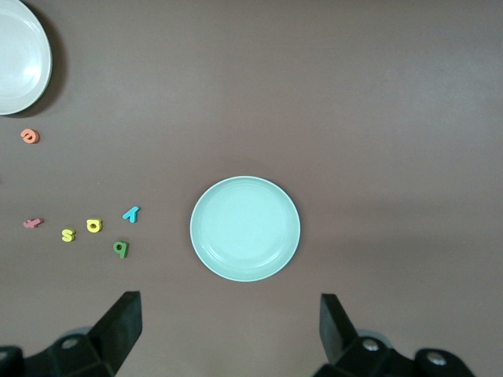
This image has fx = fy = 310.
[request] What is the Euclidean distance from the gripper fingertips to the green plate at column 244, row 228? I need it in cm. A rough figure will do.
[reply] My estimate: 40 cm.
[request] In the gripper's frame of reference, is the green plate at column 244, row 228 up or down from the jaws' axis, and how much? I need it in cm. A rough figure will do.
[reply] Go 6 cm down.
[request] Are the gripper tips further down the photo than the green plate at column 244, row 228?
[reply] Yes.
